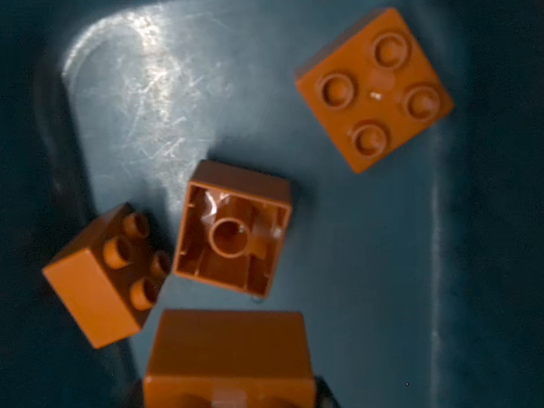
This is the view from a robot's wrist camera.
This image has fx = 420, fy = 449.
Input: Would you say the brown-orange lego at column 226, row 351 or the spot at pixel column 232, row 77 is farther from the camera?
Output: The spot at pixel column 232, row 77.
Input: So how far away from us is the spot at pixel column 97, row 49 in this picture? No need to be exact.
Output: 131 mm.
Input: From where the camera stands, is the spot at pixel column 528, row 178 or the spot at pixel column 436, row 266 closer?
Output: The spot at pixel column 528, row 178.
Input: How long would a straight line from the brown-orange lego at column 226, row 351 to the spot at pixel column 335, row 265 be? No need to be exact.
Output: 81 mm.
